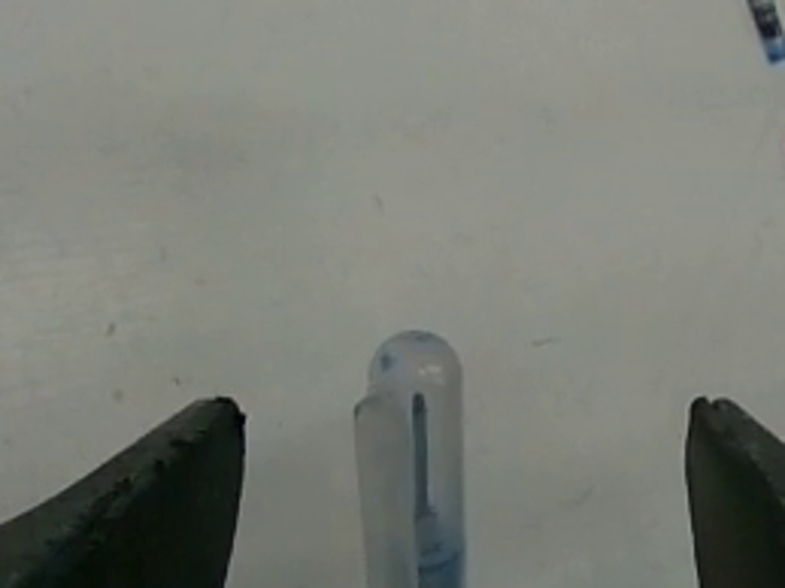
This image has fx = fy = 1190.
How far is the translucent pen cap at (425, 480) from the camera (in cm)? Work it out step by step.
Real size: about 1.3 cm
Endpoints: (359, 480), (462, 480)
Size in pixels = 462 - 359 = 103 px
Distance from the camera = focal length * real size / size in pixels = 1190 * 1.3 / 103 = 15.0 cm
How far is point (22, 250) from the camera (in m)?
0.32
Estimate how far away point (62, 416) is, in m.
0.32
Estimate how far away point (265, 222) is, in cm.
36.9
